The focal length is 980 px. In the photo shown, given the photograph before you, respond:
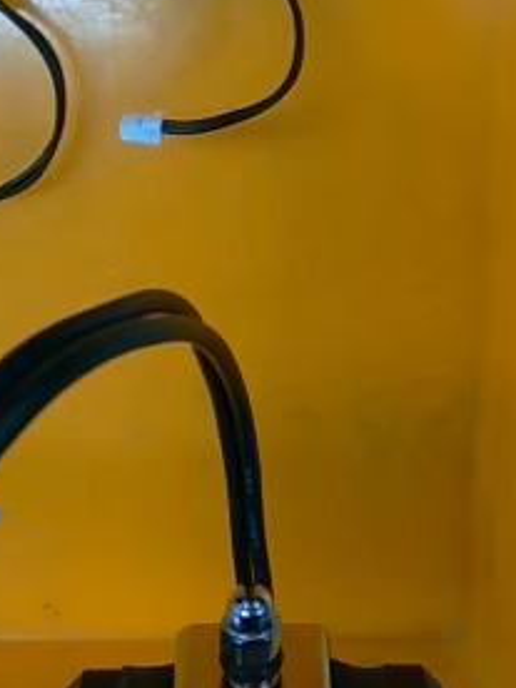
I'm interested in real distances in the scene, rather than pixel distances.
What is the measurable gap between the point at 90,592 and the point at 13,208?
10.2 centimetres

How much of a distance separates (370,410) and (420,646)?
2.58 inches

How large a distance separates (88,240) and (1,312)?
0.092ft

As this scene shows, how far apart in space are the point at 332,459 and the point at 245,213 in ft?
0.219

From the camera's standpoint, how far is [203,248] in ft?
0.763

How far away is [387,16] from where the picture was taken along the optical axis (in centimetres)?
21.6

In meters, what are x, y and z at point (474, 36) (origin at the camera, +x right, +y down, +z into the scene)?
(0.049, -0.070, 0.217)

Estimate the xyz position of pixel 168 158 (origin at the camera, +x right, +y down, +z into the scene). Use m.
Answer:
(-0.021, -0.043, 0.226)

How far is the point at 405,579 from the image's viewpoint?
0.262m

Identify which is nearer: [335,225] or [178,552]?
[335,225]

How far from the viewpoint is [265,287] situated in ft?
0.774

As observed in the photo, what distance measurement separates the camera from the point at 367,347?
9.49 inches

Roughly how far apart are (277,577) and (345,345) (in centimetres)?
6.5

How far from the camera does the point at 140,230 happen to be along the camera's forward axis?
9.09 inches

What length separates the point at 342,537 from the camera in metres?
0.257

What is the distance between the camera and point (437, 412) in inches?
9.71

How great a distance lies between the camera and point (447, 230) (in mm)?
232

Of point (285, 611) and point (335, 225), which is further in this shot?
point (285, 611)

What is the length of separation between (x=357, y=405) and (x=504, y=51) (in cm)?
9.2

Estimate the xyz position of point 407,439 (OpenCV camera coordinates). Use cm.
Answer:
(3.7, 2.3, 24.9)
